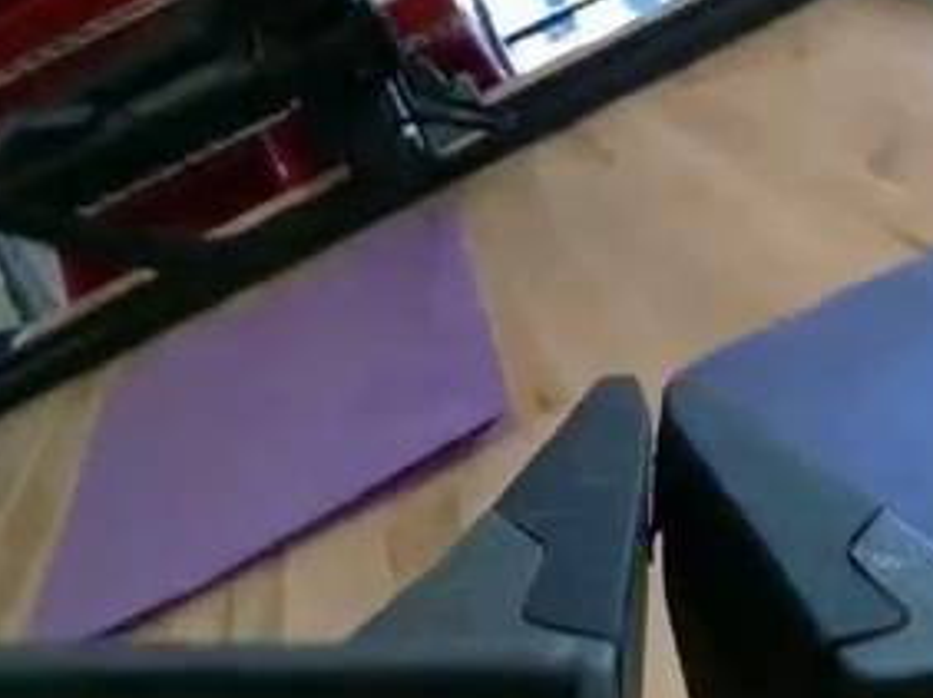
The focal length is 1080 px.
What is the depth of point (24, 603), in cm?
49.1
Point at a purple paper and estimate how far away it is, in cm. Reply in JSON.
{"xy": [279, 408], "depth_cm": 55.8}
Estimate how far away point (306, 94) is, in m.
0.72
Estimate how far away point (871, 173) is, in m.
0.50
